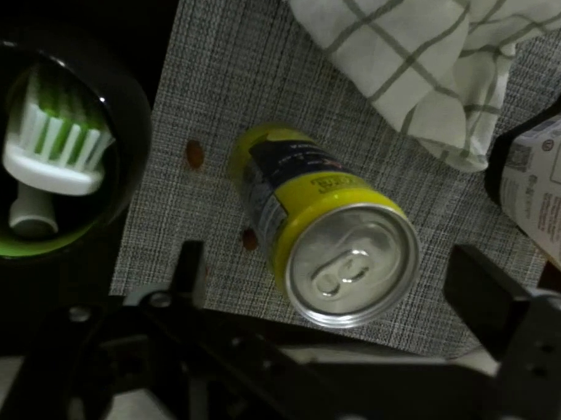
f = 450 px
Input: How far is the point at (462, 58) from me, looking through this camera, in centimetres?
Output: 29.6 cm
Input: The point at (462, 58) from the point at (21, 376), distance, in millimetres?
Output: 297 mm
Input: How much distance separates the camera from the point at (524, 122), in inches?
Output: 13.2 in
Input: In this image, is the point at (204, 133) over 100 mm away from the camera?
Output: Yes
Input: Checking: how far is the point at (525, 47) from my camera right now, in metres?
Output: 0.314 m
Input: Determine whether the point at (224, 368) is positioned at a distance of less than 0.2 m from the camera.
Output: Yes
